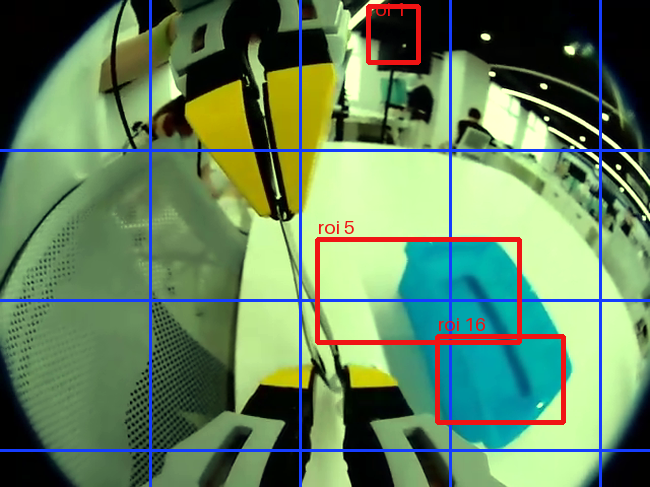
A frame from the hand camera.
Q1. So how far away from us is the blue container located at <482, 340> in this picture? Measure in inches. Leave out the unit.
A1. 6.0

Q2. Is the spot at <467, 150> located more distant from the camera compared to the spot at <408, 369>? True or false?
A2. True.

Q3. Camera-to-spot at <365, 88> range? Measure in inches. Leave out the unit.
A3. 118.4

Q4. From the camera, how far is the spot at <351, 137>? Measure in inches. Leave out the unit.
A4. 91.6

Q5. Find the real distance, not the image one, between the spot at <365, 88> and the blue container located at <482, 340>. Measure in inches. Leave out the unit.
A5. 172.1

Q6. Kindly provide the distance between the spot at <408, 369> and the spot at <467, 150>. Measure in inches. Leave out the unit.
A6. 117.9

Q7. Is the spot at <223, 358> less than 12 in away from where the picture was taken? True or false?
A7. True.

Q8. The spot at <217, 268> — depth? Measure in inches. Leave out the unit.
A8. 8.1

